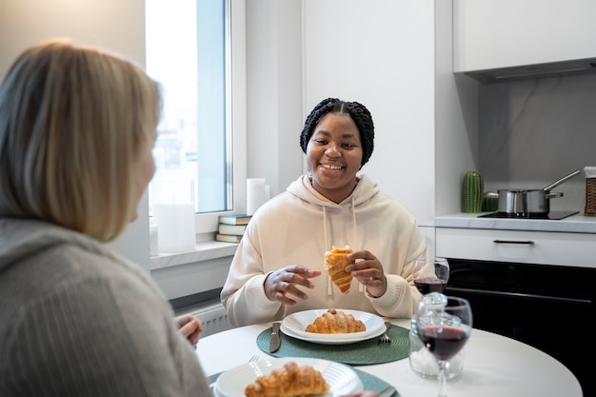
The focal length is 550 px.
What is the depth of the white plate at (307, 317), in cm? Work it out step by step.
Opposite edges: (279, 327), (385, 326)
Real span ≈ 29.5 cm
Span in the image = √((385 - 279)² + (327 - 326)²) = 106 px
Depth = focal length · real span / span in the image = 550 · 29.5 / 106 = 153.1 cm
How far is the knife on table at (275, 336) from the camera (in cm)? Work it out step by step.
Opposite edges: (277, 322), (273, 353)
Real span ≈ 8.3 cm
Span in the image = √((277 - 273)² + (353 - 322)²) = 31 px
Depth = focal length · real span / span in the image = 550 · 8.3 / 31 = 147.3 cm
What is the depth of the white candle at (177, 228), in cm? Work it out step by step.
Opposite edges: (175, 203), (175, 253)
Real span ≈ 23.1 cm
Span in the image = 253 - 203 = 50 px
Depth = focal length · real span / span in the image = 550 · 23.1 / 50 = 254.1 cm
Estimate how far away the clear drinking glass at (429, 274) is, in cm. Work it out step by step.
Opposite edges: (425, 257), (425, 295)
Real span ≈ 10.2 cm
Span in the image = 295 - 257 = 38 px
Depth = focal length · real span / span in the image = 550 · 10.2 / 38 = 147.6 cm
